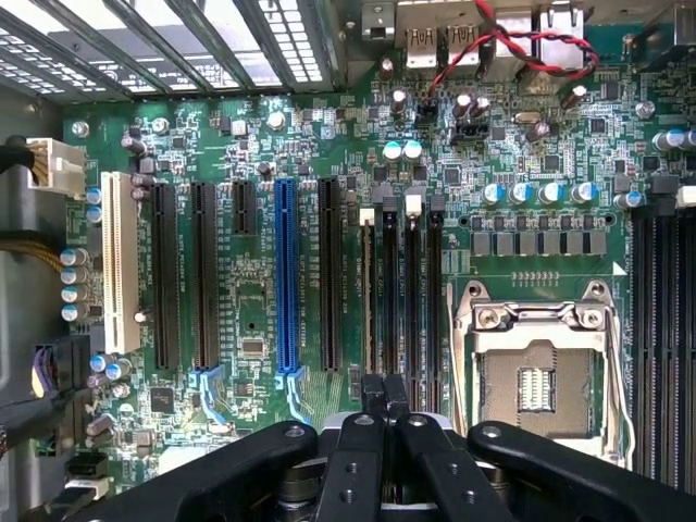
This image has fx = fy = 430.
Measured point to point, the spot at pixel [452, 48] and the CPU socket at [538, 369] are 150 mm apart.
Between the spot at pixel [452, 48] and the spot at pixel [487, 483], the one that comes first in depth is the spot at pixel [487, 483].
Relative to the camera, the CPU socket at [538, 369] sits at a depth of 198 mm.
From the viewpoint of this photo, the spot at pixel [98, 439] is 213 mm away.
The spot at pixel [226, 385] sits 212 mm from the camera.
The range from the camera to the spot at pixel [508, 73] is 188 mm.
